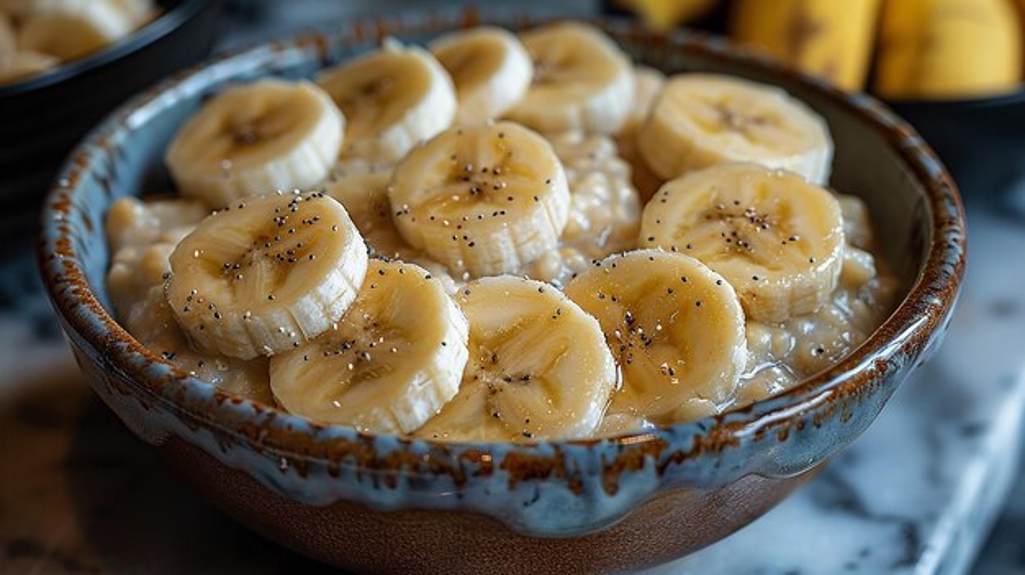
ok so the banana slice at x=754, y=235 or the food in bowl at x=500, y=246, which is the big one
the food in bowl

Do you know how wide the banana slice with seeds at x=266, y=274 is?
about 32mm

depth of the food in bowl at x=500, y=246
about 320mm

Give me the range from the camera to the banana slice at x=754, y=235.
about 327mm

